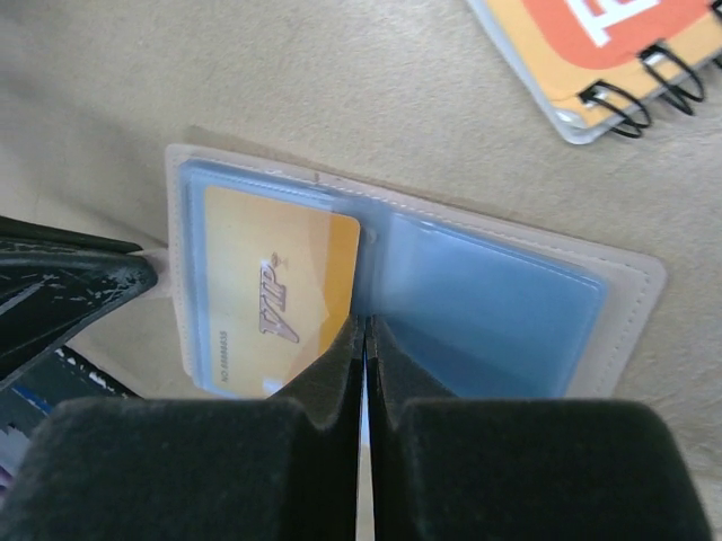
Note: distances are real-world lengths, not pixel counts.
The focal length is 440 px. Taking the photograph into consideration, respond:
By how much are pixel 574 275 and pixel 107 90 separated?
0.18 m

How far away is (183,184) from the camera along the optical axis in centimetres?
15.2

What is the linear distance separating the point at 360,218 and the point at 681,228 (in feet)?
0.28

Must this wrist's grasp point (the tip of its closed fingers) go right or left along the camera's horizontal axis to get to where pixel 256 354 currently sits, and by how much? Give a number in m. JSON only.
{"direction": "left", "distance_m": 0.041}

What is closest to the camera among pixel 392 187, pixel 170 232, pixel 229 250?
pixel 392 187

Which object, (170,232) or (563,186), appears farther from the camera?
(170,232)

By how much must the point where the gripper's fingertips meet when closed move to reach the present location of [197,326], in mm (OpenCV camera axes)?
(-66, 4, 26)

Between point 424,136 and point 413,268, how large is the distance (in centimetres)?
3.9

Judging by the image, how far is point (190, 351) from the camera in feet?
0.61

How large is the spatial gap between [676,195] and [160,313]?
20.5 centimetres

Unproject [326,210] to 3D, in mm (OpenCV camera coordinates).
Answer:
(-13, -21, 138)

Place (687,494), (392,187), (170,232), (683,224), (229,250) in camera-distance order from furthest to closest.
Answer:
(170,232) → (229,250) → (392,187) → (683,224) → (687,494)

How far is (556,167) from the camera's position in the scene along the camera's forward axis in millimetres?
113

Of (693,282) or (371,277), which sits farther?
(371,277)

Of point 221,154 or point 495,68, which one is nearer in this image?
point 495,68

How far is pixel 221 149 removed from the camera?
15.7 centimetres

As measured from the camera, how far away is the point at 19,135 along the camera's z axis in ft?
0.67

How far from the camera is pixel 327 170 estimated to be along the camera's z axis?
142 millimetres

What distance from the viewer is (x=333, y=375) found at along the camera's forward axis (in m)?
0.09

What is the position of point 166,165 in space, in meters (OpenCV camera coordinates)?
(-0.078, -0.043, 0.171)

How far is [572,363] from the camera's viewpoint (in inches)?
5.11

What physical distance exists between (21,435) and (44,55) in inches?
11.25

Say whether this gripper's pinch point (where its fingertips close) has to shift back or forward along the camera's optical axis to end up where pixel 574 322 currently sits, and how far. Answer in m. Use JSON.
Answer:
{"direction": "back", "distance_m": 0.025}

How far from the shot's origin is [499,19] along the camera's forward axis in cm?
9.6

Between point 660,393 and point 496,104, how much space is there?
0.09 meters

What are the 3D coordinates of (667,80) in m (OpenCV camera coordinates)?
(0.060, -0.039, 0.088)

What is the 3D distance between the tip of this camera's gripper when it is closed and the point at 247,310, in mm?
45
